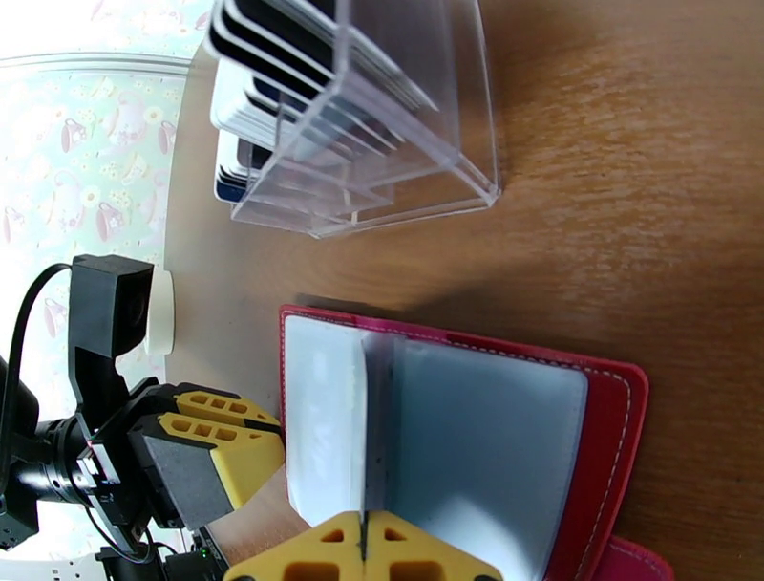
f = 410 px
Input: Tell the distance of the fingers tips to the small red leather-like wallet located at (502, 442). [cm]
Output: 3.4
